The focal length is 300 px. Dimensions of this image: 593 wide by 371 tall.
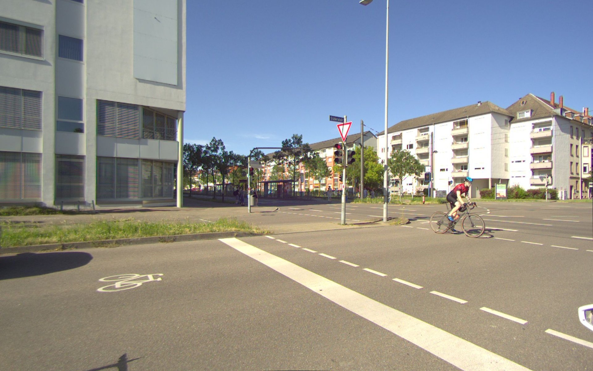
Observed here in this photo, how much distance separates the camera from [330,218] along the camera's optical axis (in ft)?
47.1

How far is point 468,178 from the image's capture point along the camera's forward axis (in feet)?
189

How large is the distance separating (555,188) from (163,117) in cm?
6322

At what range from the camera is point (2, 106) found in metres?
19.2

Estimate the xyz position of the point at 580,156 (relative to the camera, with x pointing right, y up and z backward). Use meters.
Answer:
(54.94, 5.85, -59.40)

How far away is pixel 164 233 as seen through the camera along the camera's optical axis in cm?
778

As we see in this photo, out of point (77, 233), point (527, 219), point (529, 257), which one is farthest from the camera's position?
point (527, 219)

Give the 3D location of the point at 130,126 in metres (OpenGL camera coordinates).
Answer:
(-11.42, 3.96, -20.65)

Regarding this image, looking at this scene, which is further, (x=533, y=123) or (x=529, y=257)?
(x=533, y=123)

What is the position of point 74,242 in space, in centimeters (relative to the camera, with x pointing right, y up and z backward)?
(-501, -119, -680)

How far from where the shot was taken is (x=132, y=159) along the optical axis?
68.0ft

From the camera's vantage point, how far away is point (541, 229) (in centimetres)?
1050

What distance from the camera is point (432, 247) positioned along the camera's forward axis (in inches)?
292

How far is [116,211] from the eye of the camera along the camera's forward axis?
15.9m

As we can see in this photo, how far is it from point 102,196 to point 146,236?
15.2 metres

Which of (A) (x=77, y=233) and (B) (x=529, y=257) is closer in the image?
(B) (x=529, y=257)

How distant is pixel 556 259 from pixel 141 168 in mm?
22285

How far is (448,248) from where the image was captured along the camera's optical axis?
289 inches

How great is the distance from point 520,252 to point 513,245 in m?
0.93

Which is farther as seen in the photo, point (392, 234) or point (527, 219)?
point (527, 219)

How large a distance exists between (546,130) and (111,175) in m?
64.4

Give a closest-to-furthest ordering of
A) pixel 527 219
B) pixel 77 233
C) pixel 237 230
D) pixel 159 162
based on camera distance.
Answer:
pixel 77 233 → pixel 237 230 → pixel 527 219 → pixel 159 162

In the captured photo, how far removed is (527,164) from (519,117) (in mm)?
8583
